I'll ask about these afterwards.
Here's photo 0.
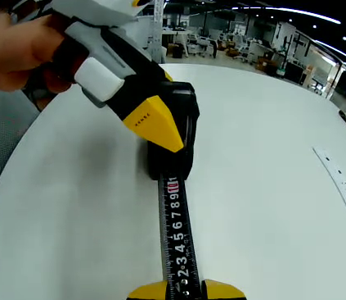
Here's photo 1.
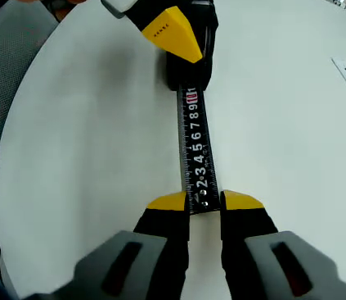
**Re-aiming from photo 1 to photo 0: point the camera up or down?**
up

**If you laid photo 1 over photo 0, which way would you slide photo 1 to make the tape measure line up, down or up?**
down

